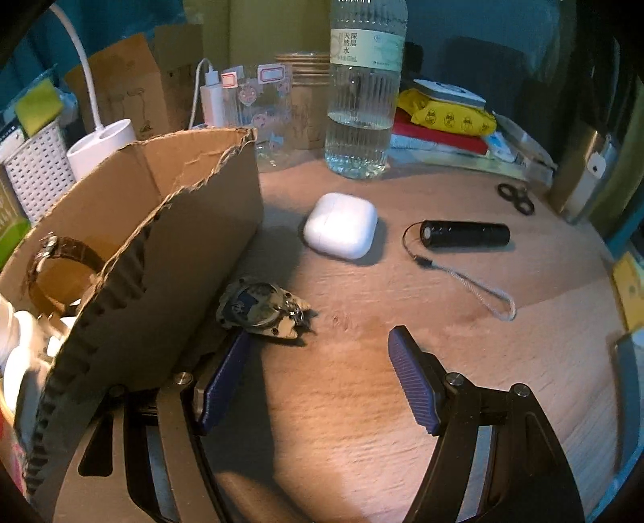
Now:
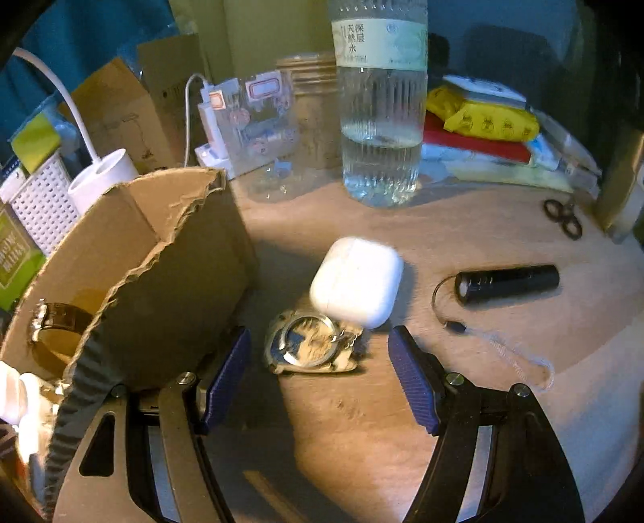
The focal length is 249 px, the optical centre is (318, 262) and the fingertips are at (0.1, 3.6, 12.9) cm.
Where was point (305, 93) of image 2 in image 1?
[299, 83]
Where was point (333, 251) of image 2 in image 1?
[321, 202]
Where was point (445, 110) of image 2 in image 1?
[413, 107]
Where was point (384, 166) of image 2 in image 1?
[361, 147]
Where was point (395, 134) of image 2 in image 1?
[372, 120]
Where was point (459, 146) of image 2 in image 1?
[423, 137]
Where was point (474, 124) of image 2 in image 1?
[437, 119]
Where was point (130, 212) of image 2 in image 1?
[140, 170]
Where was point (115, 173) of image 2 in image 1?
[120, 139]
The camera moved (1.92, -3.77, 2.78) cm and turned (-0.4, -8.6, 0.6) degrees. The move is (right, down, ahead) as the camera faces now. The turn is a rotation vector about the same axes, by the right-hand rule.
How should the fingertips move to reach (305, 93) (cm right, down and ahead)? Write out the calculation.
Same point in image 1: (299, 83)
Lens distortion: too large to triangulate
Depth by eye ≈ 16.3 cm
Right of the camera ≈ -1.0 cm
Down from the camera ≈ -13.4 cm
Offset = (right, down, depth) - fingertips = (-1.0, -13.4, 16.3) - (0.1, 3.6, 12.9) = (-1.1, -17.0, 3.4) cm
If I closed now, would that point be between the fingertips? no
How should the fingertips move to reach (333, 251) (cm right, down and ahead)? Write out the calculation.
Same point in image 1: (321, 202)
Lens distortion: small
Corrected for the turn = (321, 202) rotated by (0.4, 8.6, -0.6) degrees = (358, 199)
Disparity in y = 199 - 251 = -52 px
Pixels from centre = 199 - 262 = -63 px
Depth = (focal length × move down - pixels from centre × move ahead) / disparity = (249 × (-3.77) - (-63) × 2.78) / (-52) = (-938.73 - (-175.14)) / (-52) = -763.59 / (-52) = 14.7 cm
Right of the camera = (x - centre x) × depth / focal length = (333 - 318) × 14.7 / 249 = 0.9 cm
Down from the camera = (y - centre y) × depth / focal length = (251 - 262) × 14.7 / 249 = -0.6 cm
Offset = (right, down, depth) - fingertips = (0.9, -0.6, 14.7) - (0.1, 3.6, 12.9) = (0.8, -4.2, 1.8) cm
If I closed now, would that point be between the fingertips? no
